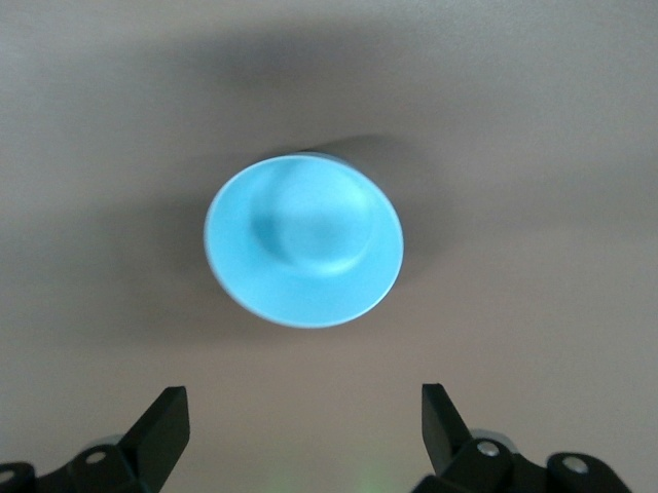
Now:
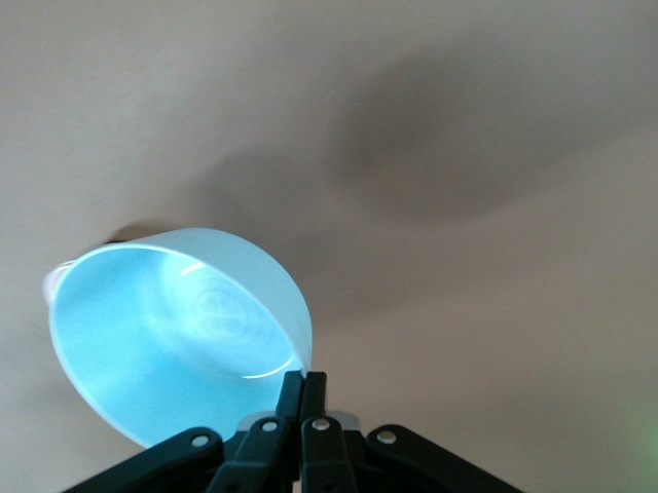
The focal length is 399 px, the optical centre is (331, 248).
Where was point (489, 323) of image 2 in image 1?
[87, 386]
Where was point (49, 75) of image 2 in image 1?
out of view
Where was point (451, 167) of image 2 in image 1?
[23, 251]
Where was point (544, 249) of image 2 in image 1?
[115, 334]
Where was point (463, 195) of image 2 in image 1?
[38, 276]
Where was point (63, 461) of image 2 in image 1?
out of view
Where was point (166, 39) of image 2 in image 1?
out of view
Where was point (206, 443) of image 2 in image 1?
on the gripper
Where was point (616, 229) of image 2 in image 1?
[164, 332]
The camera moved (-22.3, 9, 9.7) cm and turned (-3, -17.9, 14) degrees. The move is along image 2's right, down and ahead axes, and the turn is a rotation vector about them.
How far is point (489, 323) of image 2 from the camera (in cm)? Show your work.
In image 1: (87, 386)
Lens distortion: small
Corrected for the turn = (87, 386) rotated by (3, 17.9, -14) degrees = (268, 383)
Disparity in x = 268 - 489 = -221 px
Pixels from centre = 268 - 331 = -63 px
Depth = (focal length × move right - pixels from centre × move ahead) / disparity = (399 × (-22.3) - (-63) × 9.7) / (-221) = (-8897.7 - (-611.1)) / (-221) = -8286.6 / (-221) = 37.5 cm
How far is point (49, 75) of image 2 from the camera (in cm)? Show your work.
In image 1: out of view, so can't triangulate
Estimated depth ≈ 31.0 cm
